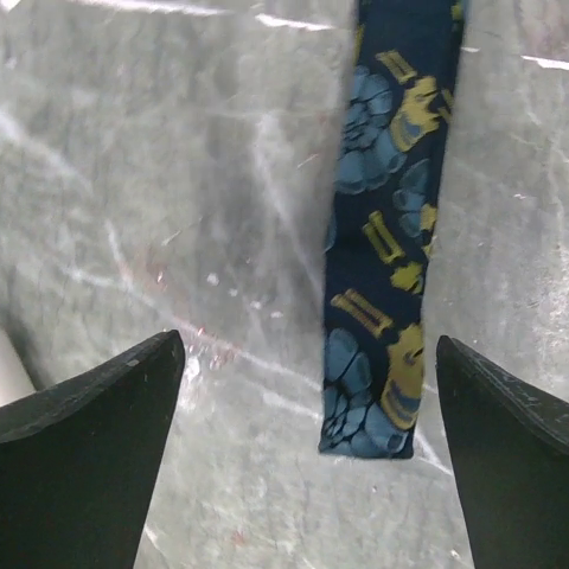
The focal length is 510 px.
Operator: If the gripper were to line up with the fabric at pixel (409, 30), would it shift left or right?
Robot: Right.
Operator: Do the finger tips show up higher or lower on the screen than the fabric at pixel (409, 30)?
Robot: Lower.
